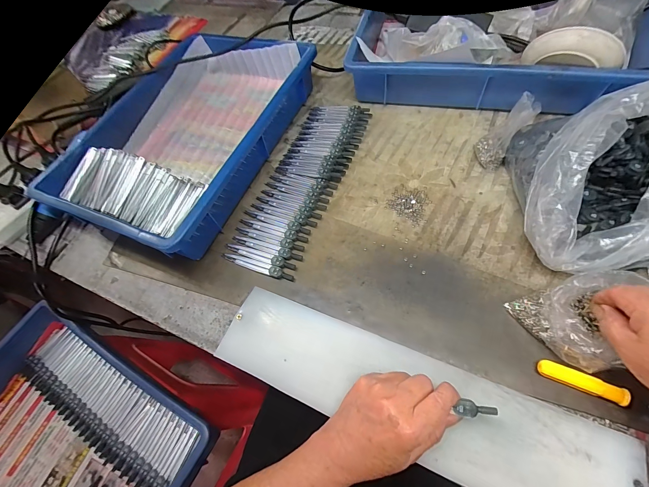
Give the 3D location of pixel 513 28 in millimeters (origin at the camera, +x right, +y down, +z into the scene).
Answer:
(305, -346, 467)

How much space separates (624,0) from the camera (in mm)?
390

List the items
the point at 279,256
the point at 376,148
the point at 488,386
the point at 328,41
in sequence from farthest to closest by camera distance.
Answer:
1. the point at 328,41
2. the point at 376,148
3. the point at 279,256
4. the point at 488,386

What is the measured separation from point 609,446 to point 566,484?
52 mm

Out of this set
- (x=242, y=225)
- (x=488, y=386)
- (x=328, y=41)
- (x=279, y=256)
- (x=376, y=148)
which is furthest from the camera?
(x=328, y=41)

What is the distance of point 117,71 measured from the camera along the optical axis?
60.4cm

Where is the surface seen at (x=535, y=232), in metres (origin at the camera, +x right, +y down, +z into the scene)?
(0.239, -0.012, 0.330)

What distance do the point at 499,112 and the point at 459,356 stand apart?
384 mm

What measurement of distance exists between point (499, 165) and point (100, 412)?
0.715 metres

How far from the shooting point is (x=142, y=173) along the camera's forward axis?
0.395 metres

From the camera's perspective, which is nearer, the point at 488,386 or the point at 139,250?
the point at 488,386

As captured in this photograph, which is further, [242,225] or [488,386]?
[242,225]

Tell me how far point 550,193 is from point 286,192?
0.331m

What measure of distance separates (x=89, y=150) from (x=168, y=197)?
4.92 inches

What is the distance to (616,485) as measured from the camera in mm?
238

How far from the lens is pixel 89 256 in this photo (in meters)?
0.422

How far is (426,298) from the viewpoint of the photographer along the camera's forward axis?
1.131 feet

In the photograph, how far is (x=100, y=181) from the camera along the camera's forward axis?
393 millimetres

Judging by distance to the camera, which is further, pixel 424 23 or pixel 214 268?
pixel 424 23

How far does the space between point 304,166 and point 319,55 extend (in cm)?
30.2

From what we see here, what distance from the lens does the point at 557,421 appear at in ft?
0.867

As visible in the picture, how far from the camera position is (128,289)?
0.393 m

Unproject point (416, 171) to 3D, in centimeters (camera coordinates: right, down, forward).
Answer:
(13.8, -10.8, 43.5)
